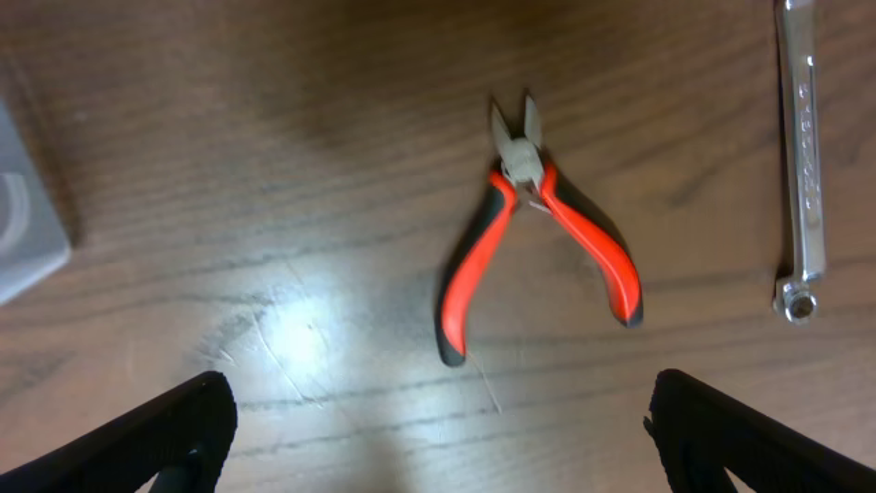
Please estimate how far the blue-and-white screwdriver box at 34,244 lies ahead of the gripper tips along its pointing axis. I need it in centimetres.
7.6 cm.
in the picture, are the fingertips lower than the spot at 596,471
No.
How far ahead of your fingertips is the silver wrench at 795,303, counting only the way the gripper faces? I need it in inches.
3.9 in.
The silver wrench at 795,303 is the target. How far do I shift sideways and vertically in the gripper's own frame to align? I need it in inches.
Right: 6.4 in / down: 1.4 in.
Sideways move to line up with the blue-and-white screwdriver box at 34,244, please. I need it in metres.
Left: 0.149 m.
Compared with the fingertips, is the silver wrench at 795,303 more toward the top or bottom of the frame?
Top.
